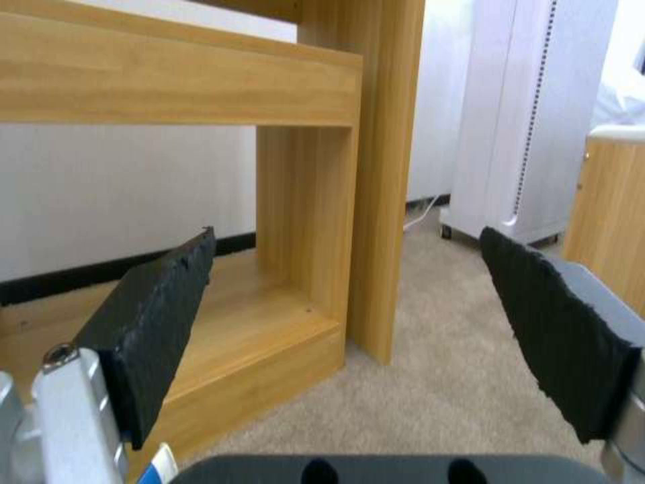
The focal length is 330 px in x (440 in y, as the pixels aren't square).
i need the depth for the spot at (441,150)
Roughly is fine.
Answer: roughly 179cm
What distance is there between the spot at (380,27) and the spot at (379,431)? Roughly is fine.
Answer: roughly 56cm
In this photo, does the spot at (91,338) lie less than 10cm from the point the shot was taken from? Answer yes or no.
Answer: yes
